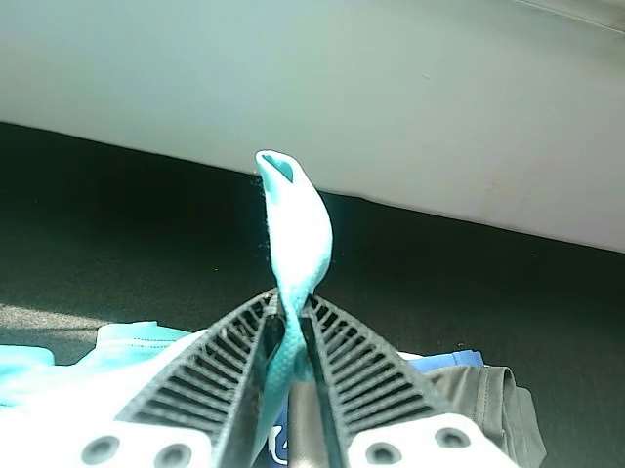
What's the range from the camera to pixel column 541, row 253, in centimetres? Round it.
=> 49 centimetres from the camera.
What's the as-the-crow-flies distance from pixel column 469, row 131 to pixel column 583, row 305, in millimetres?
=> That's roughly 224 millimetres.
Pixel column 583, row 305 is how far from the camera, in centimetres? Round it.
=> I'd say 46 centimetres.
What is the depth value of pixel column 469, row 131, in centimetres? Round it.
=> 41 centimetres, roughly.
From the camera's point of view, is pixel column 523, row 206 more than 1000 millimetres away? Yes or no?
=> no
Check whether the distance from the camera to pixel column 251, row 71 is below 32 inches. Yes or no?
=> yes
